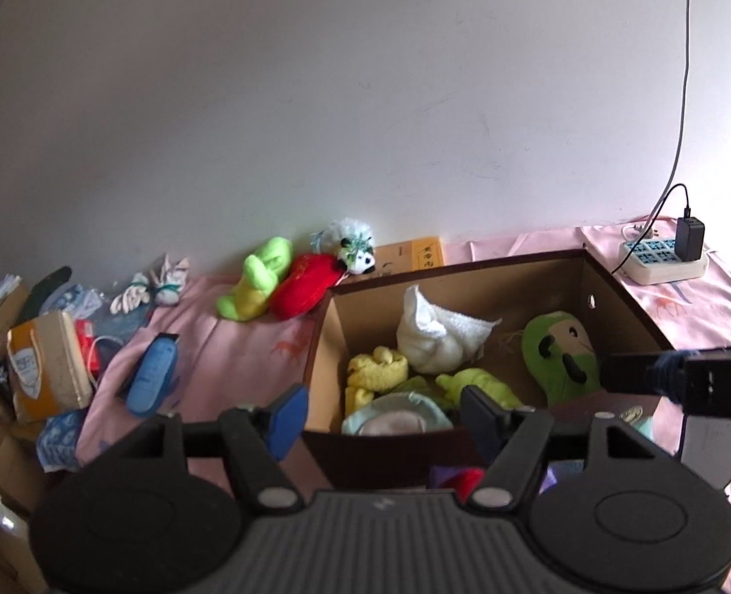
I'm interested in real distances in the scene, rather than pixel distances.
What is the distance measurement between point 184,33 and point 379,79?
404 mm

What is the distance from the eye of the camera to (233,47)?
0.524 meters

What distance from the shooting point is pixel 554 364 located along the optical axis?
312 mm

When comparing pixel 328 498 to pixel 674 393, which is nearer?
pixel 328 498

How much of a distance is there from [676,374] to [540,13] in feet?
2.140

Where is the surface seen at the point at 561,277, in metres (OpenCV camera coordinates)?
(0.241, -0.025, 0.404)

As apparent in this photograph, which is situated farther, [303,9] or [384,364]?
[303,9]

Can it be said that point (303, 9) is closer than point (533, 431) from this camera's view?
No

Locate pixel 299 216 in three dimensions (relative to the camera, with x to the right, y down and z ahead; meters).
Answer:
(-0.130, -0.157, 0.700)

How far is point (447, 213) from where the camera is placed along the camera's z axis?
66.9 cm

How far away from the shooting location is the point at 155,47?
0.514 metres

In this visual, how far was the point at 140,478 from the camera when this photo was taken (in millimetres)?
58

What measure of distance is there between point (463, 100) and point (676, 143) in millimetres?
485

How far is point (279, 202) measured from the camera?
68.7 centimetres

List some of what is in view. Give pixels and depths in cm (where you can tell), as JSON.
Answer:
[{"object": "open cardboard box", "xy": [621, 290], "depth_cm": 30.7}, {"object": "pale blue round cloth", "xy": [394, 417], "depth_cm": 33.2}, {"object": "white towel", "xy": [439, 334], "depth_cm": 37.4}, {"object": "orange packet", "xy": [45, 363]}, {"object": "lime plush", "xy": [257, 280], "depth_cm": 58.3}, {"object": "yellow book", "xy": [414, 255], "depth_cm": 65.4}]

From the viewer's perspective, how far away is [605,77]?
47.5 centimetres

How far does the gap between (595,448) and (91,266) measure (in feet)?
3.672

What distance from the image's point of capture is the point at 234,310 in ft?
2.040
